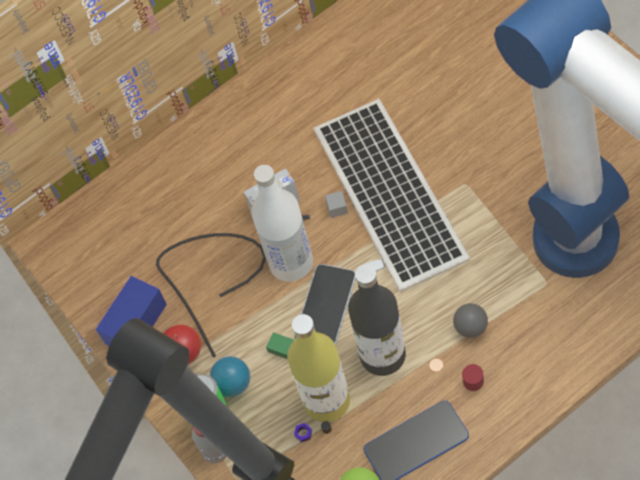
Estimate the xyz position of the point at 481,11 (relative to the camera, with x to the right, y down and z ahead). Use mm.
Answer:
(296, -419, 2690)

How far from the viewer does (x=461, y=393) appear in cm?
235.3

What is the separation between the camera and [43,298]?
2788 millimetres

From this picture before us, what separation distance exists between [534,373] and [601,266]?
0.212 meters

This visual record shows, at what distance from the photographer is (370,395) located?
2369mm

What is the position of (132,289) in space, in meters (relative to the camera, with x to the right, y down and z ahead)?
(-0.312, 0.082, 2.442)

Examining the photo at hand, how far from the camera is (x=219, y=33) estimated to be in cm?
256.8

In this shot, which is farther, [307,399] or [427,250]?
[427,250]

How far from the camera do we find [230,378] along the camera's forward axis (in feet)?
7.690

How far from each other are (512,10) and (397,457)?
879mm

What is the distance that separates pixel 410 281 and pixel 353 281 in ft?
0.316

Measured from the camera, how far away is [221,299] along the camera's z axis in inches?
97.75

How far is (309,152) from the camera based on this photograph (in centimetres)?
259.6

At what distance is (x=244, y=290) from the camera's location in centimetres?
248.5

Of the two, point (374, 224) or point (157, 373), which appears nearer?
point (157, 373)

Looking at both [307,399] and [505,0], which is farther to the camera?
[505,0]

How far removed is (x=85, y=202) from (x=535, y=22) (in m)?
0.981
